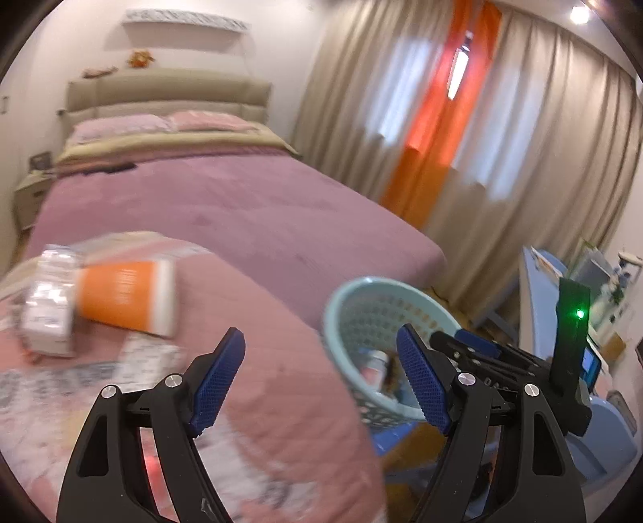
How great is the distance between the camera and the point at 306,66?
6.660ft

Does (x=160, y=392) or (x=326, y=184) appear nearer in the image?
(x=160, y=392)

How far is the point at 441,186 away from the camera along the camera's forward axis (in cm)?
160.1

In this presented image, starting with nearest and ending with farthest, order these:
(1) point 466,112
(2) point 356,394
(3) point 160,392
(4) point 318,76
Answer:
(3) point 160,392, (2) point 356,394, (1) point 466,112, (4) point 318,76

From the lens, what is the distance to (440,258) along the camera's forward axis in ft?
3.881

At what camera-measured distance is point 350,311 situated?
0.410 meters

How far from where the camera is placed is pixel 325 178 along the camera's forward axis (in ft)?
4.946

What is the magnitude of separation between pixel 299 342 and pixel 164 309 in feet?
0.447

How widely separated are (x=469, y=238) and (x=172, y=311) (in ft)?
5.852

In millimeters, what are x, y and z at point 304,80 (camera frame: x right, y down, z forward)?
(-200, -2023, 2139)

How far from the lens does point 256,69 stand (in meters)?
1.755

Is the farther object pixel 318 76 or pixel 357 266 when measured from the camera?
pixel 318 76

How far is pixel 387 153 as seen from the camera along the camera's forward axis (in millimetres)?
1765

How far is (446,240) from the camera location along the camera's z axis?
5.458ft

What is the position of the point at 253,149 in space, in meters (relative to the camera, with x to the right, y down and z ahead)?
(-0.480, -0.816, 1.538)

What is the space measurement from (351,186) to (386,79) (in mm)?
1027

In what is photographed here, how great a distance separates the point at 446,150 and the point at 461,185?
0.914ft

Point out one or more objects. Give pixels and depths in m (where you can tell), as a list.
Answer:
- purple cover (240, 200): 0.917 m
- crumpled silver wrapper (50, 302)
- blue table (539, 276)
- pink blanket (257, 322): 0.247 m
- orange paper cup (125, 296): 0.168 m
